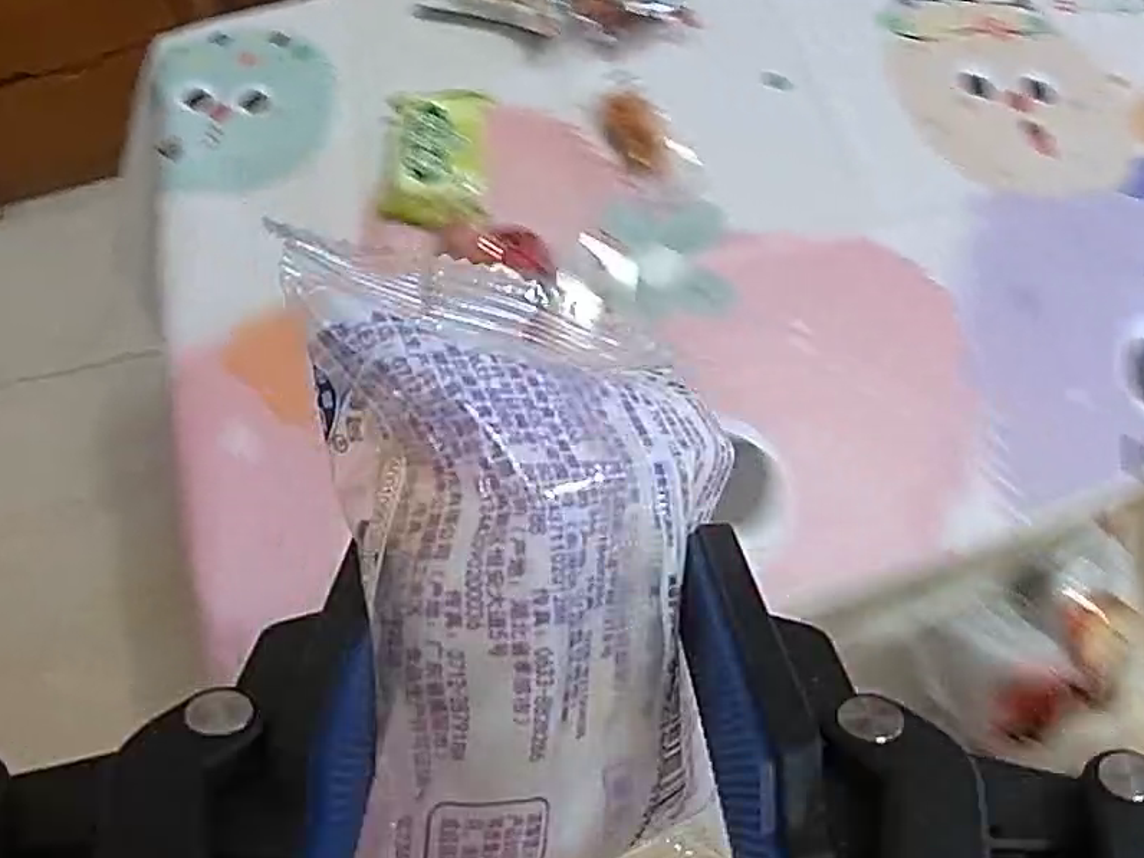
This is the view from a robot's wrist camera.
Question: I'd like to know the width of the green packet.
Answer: 0.046 meters.

